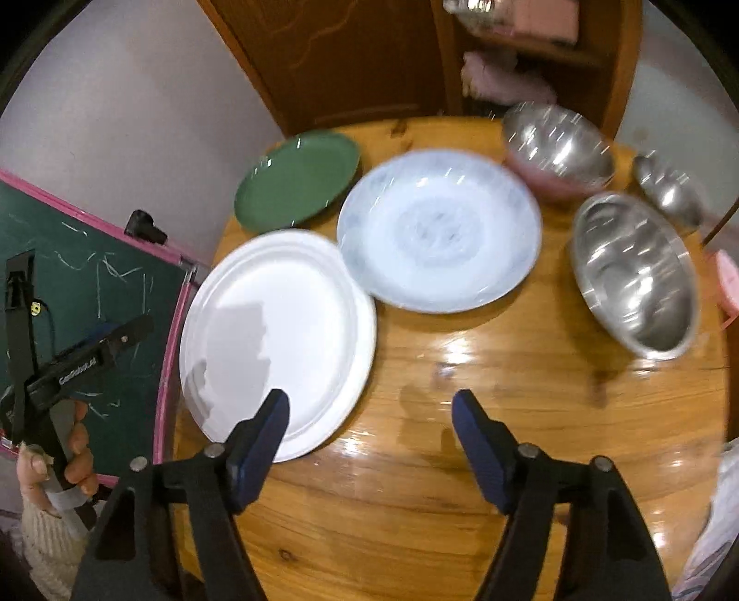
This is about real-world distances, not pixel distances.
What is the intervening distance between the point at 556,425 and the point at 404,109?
1.400 metres

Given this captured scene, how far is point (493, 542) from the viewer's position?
156 mm

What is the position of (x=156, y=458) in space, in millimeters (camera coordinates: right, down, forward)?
(-452, 296, 415)

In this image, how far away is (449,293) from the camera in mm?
225

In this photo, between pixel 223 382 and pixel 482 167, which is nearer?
pixel 482 167

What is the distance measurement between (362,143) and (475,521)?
43.8 centimetres

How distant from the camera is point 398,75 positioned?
2.907 ft

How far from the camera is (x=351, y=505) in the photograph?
7.72 inches

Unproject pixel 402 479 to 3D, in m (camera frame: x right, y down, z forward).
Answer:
(0.025, 0.125, 0.195)

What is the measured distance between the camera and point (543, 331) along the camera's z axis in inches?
7.98

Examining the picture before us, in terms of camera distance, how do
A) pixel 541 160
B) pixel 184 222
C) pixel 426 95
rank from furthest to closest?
pixel 426 95 > pixel 184 222 > pixel 541 160

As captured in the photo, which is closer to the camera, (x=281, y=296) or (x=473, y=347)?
(x=473, y=347)

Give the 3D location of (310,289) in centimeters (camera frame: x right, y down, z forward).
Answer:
(-5.7, -2.8, 26.5)

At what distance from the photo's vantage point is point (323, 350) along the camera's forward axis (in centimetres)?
24.5

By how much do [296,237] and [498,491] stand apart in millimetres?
272

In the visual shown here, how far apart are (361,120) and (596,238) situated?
136.0 centimetres

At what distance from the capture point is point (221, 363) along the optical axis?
0.271 meters

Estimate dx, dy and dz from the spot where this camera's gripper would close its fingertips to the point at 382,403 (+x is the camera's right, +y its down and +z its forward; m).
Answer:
(0.008, 0.031, 0.090)

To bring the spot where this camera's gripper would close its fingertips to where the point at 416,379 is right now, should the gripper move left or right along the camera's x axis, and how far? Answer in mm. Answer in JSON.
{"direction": "right", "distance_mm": 35}

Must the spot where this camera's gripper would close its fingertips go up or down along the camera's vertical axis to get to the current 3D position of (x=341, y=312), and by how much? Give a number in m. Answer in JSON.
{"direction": "up", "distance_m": 0.042}

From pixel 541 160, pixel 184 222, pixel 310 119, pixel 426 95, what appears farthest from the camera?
pixel 310 119

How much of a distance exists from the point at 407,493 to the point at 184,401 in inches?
10.46

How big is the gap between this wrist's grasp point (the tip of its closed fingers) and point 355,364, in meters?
0.089

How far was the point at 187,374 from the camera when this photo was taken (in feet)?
0.858

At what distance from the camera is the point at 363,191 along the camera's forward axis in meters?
0.261

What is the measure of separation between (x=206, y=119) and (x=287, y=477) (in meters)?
1.187
